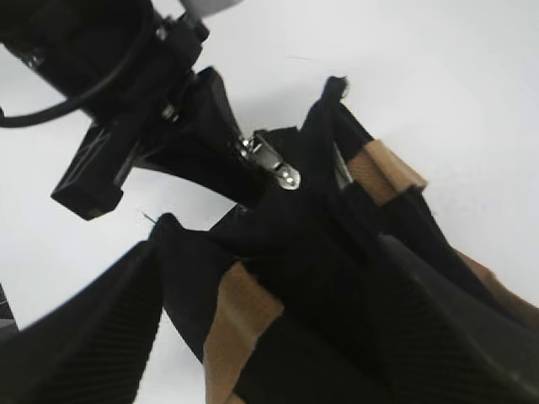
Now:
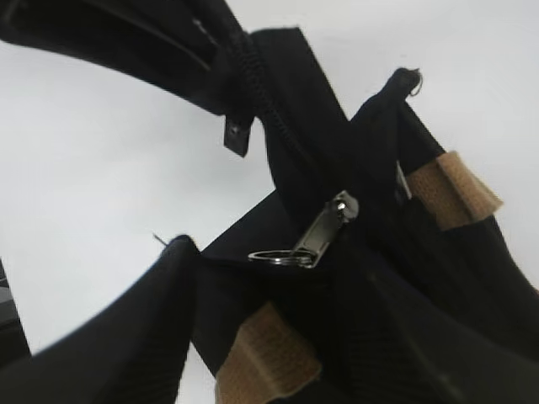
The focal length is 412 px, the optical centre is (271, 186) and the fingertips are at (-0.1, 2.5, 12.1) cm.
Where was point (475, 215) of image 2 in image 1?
[397, 187]
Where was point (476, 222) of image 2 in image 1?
[399, 194]
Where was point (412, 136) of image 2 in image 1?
[346, 129]
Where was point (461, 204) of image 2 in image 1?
[387, 181]
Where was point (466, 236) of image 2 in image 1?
[393, 205]
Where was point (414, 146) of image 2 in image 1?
[349, 138]
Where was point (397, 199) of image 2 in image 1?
[339, 181]
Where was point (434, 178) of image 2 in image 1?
[364, 162]
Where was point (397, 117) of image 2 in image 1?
[331, 115]
